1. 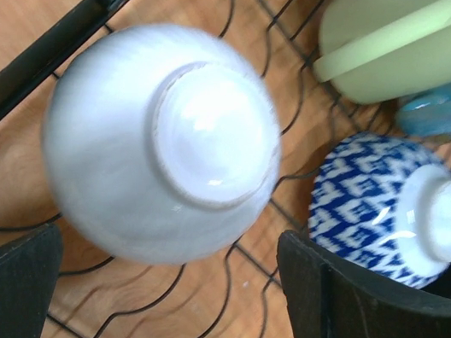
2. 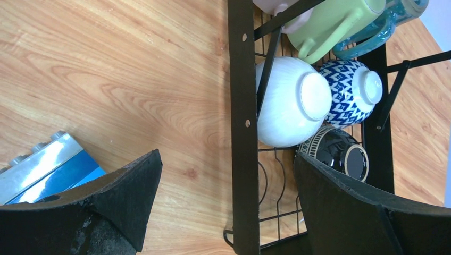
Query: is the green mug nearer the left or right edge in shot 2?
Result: Right.
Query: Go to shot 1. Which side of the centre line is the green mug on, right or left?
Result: Right.
